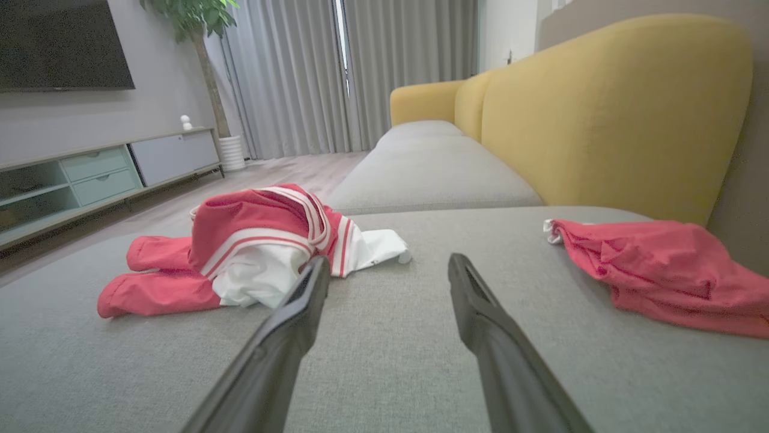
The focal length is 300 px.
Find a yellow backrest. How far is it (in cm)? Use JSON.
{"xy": [615, 110], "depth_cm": 53.5}
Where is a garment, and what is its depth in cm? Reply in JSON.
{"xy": [265, 227], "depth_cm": 28.8}
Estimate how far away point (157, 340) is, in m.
0.28
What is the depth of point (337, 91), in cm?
360.8
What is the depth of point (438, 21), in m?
3.19
